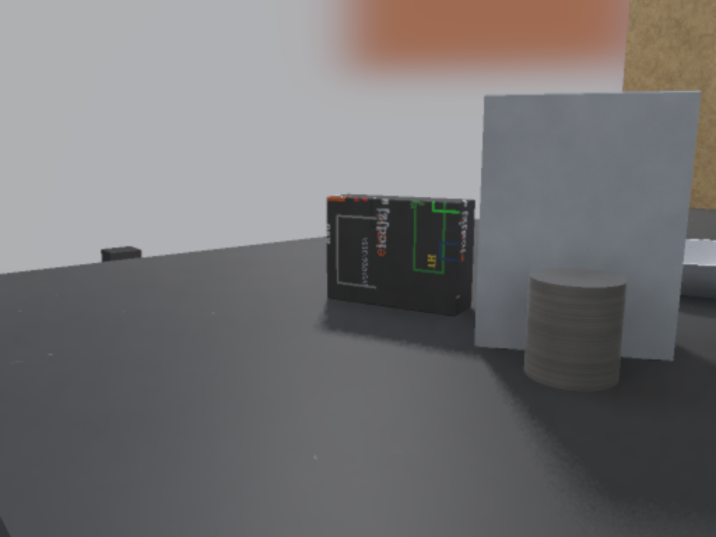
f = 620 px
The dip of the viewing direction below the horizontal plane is 11°.
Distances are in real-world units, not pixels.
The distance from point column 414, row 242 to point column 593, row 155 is 14.4 cm.
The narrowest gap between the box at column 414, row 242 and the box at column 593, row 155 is 1.6 cm.
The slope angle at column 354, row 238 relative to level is 90°.
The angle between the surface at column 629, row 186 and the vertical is 0°.
